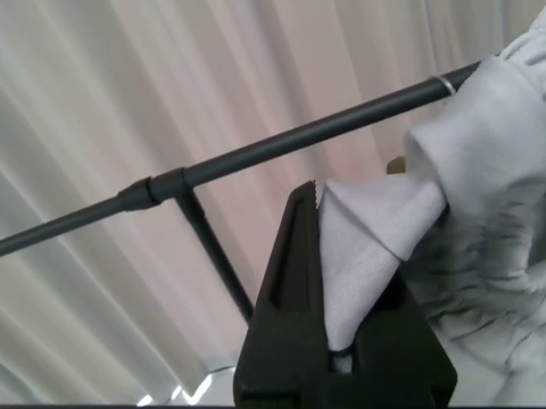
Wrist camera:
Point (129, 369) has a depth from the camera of 1.52 m.
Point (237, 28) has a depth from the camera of 0.95 m.
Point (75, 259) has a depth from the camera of 1.28 m.
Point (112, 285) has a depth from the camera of 1.34 m.
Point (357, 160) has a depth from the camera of 1.16 m.
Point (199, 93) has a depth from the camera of 1.03 m.
